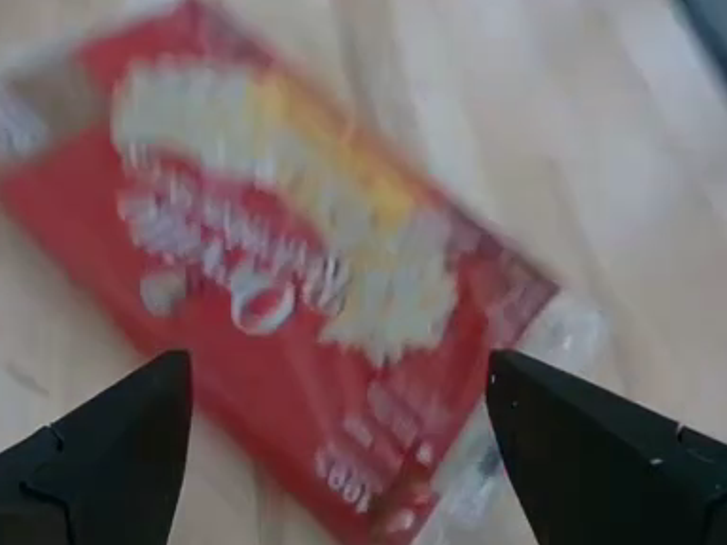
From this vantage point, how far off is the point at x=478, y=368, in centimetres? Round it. 17 cm
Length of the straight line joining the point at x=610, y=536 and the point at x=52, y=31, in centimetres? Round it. 22 cm
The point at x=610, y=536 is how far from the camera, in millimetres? 78 mm
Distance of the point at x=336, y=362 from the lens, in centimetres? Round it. 15 cm
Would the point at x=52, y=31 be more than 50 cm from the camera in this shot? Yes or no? No
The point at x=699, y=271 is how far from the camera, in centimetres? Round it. 24 cm
